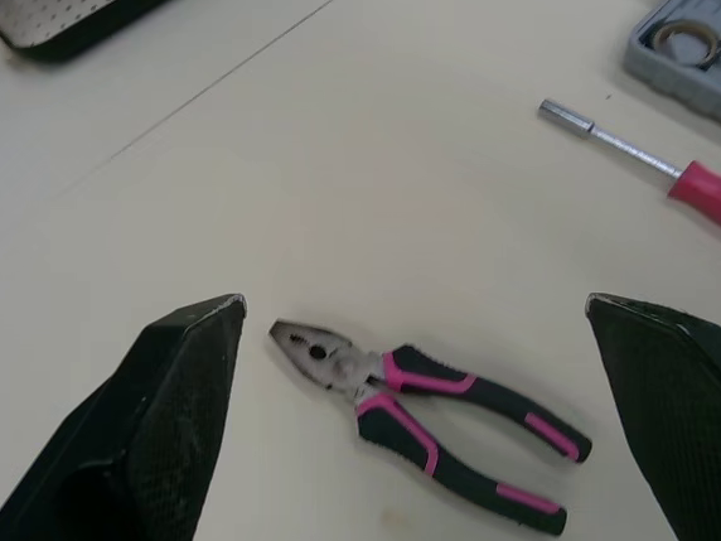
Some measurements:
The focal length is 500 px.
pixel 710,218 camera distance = 25.7cm.
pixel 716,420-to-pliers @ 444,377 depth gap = 16.3cm.
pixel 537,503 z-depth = 20.1cm.
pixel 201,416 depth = 7.7cm.
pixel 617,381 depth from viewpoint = 9.1cm.
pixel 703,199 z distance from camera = 25.3cm.
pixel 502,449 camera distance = 22.6cm.
